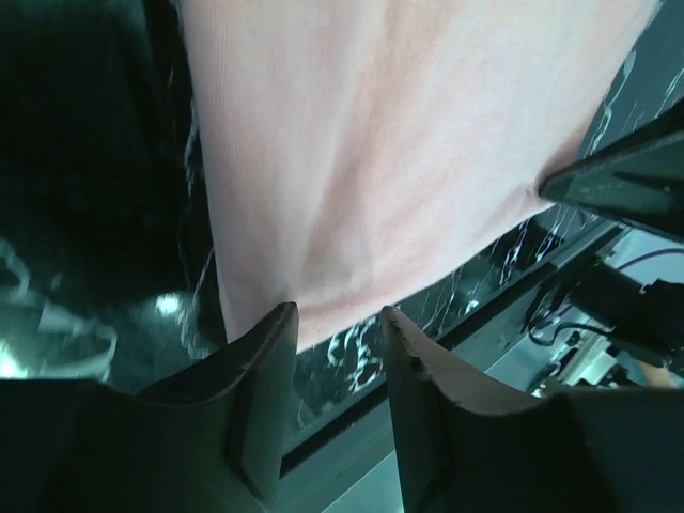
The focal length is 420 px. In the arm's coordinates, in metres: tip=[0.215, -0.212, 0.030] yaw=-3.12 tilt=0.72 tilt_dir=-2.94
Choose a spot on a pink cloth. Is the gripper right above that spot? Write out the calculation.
Pink cloth: at (406, 139)
Spot straight below the gripper: (312, 290)
Error right in the image ≈ 0.044 m
Error up in the image ≈ 0.047 m
Image right, in the arm's axes = (cos(yaw), sin(yaw)) = (cos(-3.12), sin(-3.12)) = (-1.000, -0.022)
Image up, in the arm's axes = (-sin(yaw), cos(yaw)) = (0.022, -1.000)
Move = error right * image right + error up * image up = 0.044 * (-1.000, -0.022) + 0.047 * (0.022, -1.000) = (-0.043, -0.048) m
Target = tip + move = (0.215, -0.212) + (-0.043, -0.048) = (0.172, -0.260) m
Length of the move = sqrt((-0.043)^2 + (-0.048)^2) = 0.064 m
Lined up (within 0.02 m)? 0.064 >= 0.02, so no
